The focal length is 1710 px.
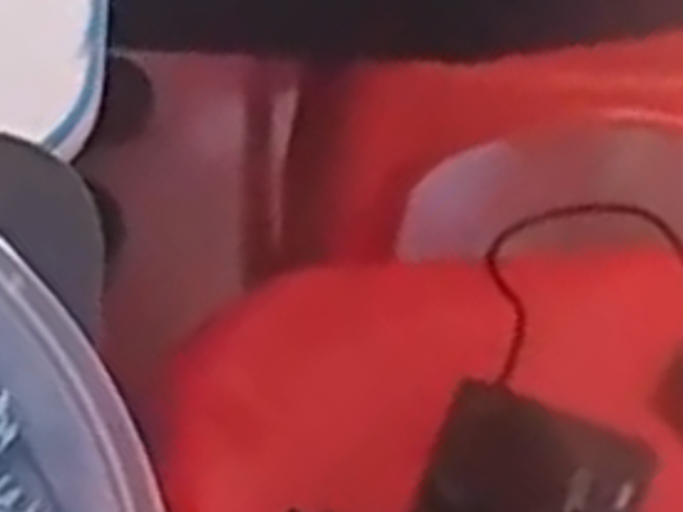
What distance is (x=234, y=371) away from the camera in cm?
63.9

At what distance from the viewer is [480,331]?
25.38 inches

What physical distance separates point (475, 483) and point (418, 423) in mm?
54

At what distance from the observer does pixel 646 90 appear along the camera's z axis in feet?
2.664

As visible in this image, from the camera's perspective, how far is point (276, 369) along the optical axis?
639 mm

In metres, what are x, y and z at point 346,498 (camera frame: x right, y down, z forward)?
(0.002, 0.088, 0.630)

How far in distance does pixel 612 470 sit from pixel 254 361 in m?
0.134

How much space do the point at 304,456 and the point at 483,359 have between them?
0.075 meters

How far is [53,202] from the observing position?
364mm

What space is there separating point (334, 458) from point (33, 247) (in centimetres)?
28.8

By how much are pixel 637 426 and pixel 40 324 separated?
0.392 meters

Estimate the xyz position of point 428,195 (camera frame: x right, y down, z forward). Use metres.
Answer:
(0.057, -0.040, 1.148)

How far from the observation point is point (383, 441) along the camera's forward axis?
633 mm

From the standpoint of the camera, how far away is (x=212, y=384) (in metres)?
0.639

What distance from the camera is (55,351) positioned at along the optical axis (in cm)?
30.7

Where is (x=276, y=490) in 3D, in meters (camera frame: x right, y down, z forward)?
(-0.024, 0.086, 0.630)

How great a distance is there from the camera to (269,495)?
0.629 metres
